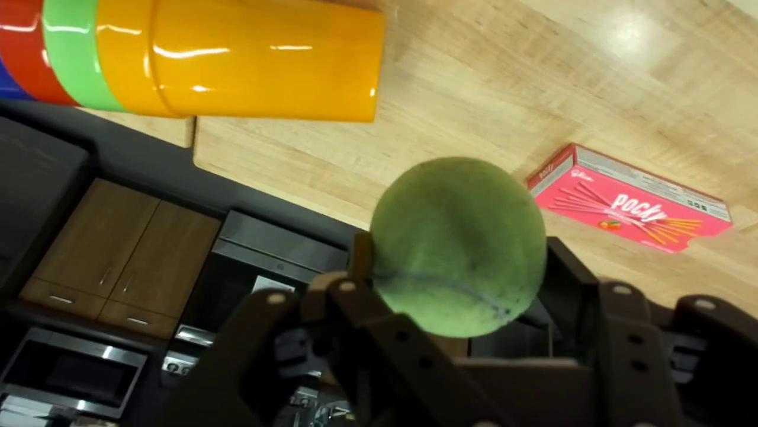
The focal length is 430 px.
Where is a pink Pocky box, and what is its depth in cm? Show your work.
Location: (639, 204)
Edge pixels: (539, 168), (720, 234)
Size in pixels = sqrt((720 - 539)^2 + (234 - 168)^2) = 193 px
Physical size: about 15.4 cm
Depth = focal length * physical size / size in pixels = 430 * 15.4 / 193 = 34.3 cm
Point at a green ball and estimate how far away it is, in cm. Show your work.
Location: (459, 237)
Edge pixels: (458, 156), (458, 338)
Size in pixels = 338 - 156 = 182 px
Physical size: about 6.6 cm
Depth = focal length * physical size / size in pixels = 430 * 6.6 / 182 = 15.6 cm
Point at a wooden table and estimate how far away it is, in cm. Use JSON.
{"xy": [461, 113], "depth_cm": 33.1}
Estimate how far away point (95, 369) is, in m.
2.05
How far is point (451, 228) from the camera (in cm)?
14.5
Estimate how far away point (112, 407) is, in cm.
201.0
